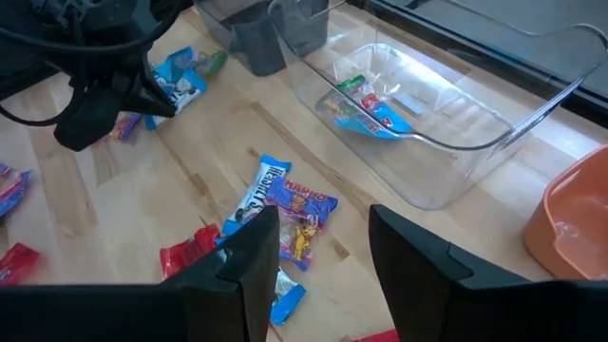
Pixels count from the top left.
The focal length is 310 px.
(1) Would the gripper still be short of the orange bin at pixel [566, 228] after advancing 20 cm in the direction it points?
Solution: no
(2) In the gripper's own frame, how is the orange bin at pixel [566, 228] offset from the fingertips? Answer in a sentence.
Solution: The gripper should go 20.1 cm right, 7.6 cm down and 11.8 cm forward.
